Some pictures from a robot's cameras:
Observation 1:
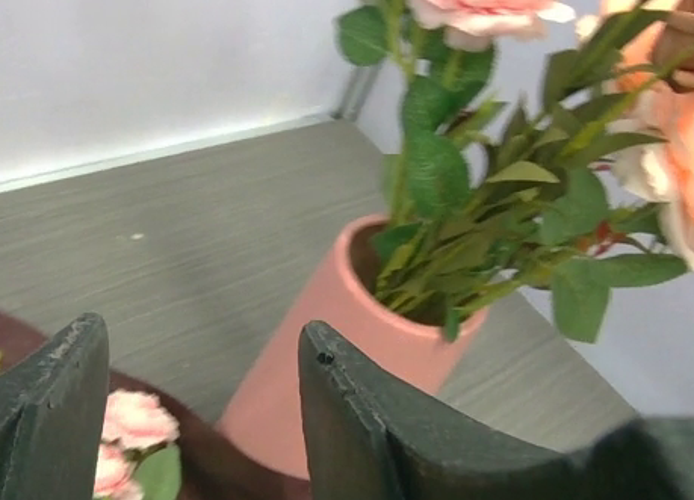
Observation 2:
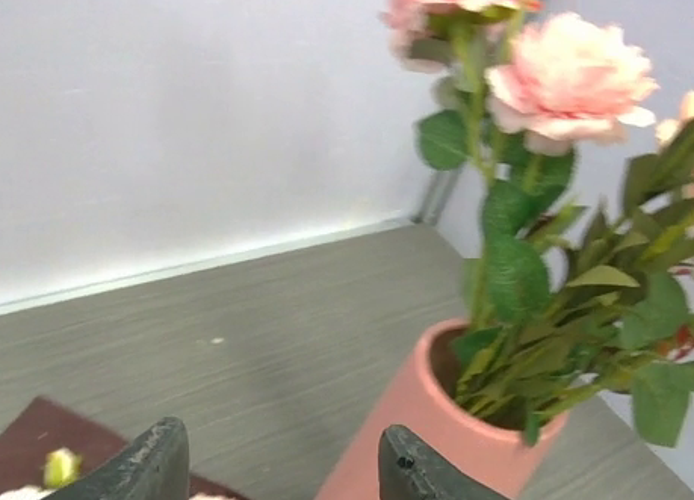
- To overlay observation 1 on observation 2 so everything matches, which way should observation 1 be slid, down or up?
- Down
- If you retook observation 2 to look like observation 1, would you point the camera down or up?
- Down
